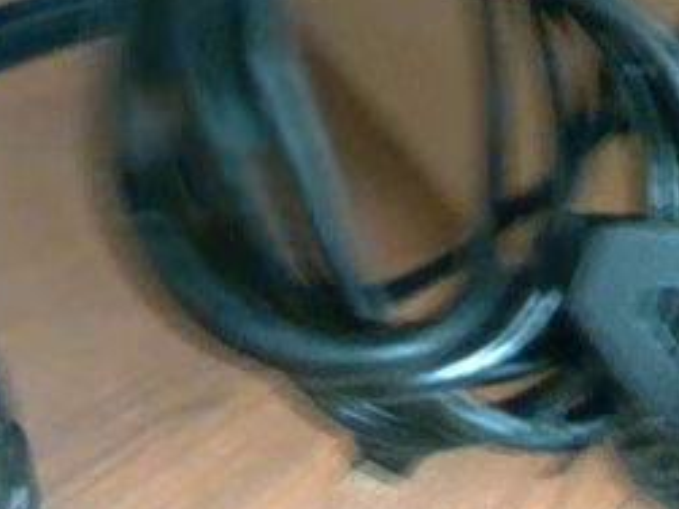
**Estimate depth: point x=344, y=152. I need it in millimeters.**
900 mm

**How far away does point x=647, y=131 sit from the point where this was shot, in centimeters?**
14.2 cm

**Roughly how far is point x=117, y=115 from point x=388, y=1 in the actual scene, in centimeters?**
89.1 cm

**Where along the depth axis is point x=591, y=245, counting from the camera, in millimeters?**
133 mm

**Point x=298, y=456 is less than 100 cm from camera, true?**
Yes

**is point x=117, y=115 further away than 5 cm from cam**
Yes

